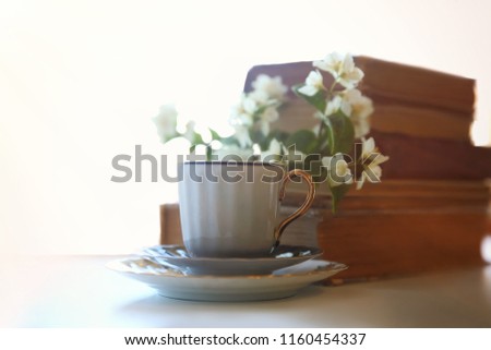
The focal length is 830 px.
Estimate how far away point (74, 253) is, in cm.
77.9
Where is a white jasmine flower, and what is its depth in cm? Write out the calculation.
Pixel: (370, 163)
Edges: (369, 181), (372, 137)
Size in the image = sqrt((372 - 369)**2 + (181 - 137)**2) = 44 px
True size ~ 3.3 cm
Depth = focal length * true size / size in the image = 830 * 3.3 / 44 = 62.2 cm
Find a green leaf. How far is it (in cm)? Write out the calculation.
Pixel: (339, 133)
Edges: (337, 111), (343, 153)
Size in the image = sqrt((343 - 337)**2 + (153 - 111)**2) = 42 px
True size ~ 3.2 cm
Depth = focal length * true size / size in the image = 830 * 3.2 / 42 = 63.2 cm
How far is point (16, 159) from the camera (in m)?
0.75
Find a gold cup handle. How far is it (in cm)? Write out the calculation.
Pixel: (301, 207)
Edges: (276, 246), (304, 171)
Size in the image = sqrt((304 - 276)**2 + (246 - 171)**2) = 80 px
True size ~ 5.8 cm
Depth = focal length * true size / size in the image = 830 * 5.8 / 80 = 60.2 cm
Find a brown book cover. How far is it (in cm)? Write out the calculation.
Pixel: (388, 84)
Edges: (251, 69), (474, 93)
Size in the image = sqrt((474 - 251)**2 + (93 - 69)**2) = 224 px
True size ~ 20.0 cm
Depth = focal length * true size / size in the image = 830 * 20.0 / 224 = 74.1 cm
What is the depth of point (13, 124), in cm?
75.1
